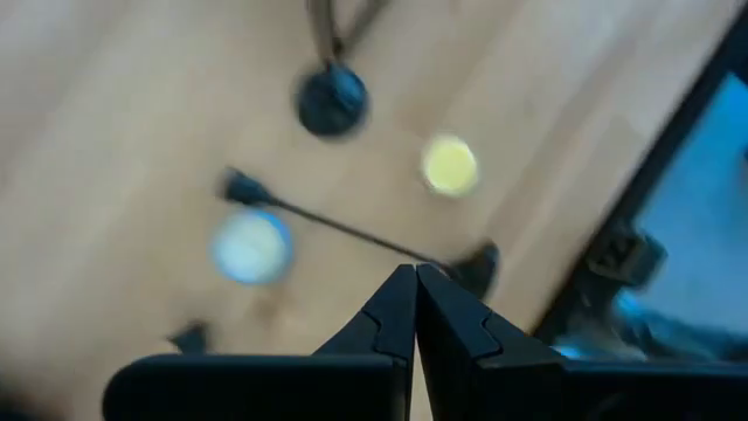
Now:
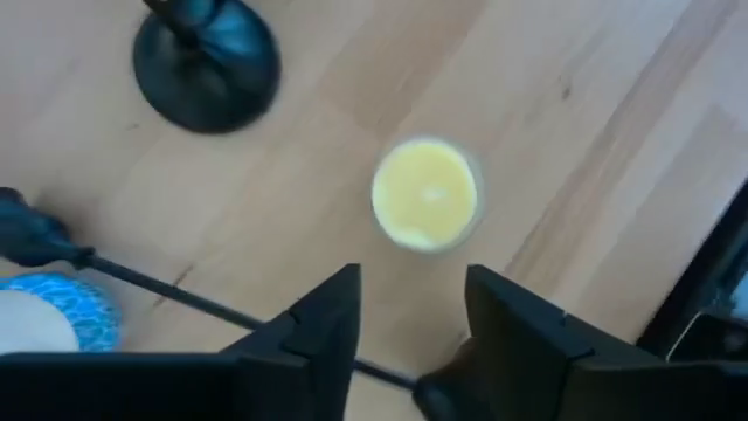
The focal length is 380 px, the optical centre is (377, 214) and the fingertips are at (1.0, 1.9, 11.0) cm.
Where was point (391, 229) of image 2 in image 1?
[434, 182]
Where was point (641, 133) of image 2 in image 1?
[573, 133]
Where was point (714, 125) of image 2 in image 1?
[619, 128]
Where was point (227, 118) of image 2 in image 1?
[339, 130]
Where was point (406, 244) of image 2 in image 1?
[440, 190]
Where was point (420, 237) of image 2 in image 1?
[448, 186]
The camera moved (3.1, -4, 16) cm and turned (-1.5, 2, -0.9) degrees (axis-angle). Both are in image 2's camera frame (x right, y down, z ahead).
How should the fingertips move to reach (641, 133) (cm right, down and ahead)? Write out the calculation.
Same point in image 1: (573, 133)
Lens distortion: small
Corrected for the turn = (573, 133) rotated by (1.5, -2, 0.9) degrees = (559, 127)
Parallax in x = 559 - 641 = -82 px
Pixels from centre = 559 - 377 = 182 px
Depth = (focal length * move right - pixels from centre * move ahead) / parallax = (380 * 3.1 - 182 * 16) / (-82) = (1178 - 2912) / (-82) = -1734 / (-82) = 21.1 cm
Right of the camera = (x - centre x) * depth / focal length = (641 - 377) * 21.1 / 380 = 14.7 cm
Down from the camera = (y - centre y) * depth / focal length = (133 - 214) * 21.1 / 380 = -4.5 cm
From the fingertips = (right, down, depth) - fingertips = (14.7, -4.5, 21.1) - (1.0, 1.9, 11.0) = (13.7, -6.4, 10.1) cm
Between the fingers? no
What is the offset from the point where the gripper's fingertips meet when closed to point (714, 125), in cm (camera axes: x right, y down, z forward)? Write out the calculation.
Same point in image 1: (619, 128)
Lens distortion: small
Corrected for the turn = (619, 128) rotated by (1.5, -2, 0.9) degrees = (604, 123)
Parallax in x = 604 - 714 = -110 px
Pixels from centre = 604 - 377 = 227 px
Depth = (focal length * move right - pixels from centre * move ahead) / parallax = (380 * 3.1 - 227 * 16) / (-110) = (1178 - 3632) / (-110) = -2454 / (-110) = 22.3 cm
Right of the camera ~ 20.1 cm
Down from the camera ~ -5.3 cm
From the fingertips = (right, down, depth) - fingertips = (20.1, -5.3, 22.3) - (1.0, 1.9, 11.0) = (19.1, -7.2, 11.3) cm
Between the fingers? no
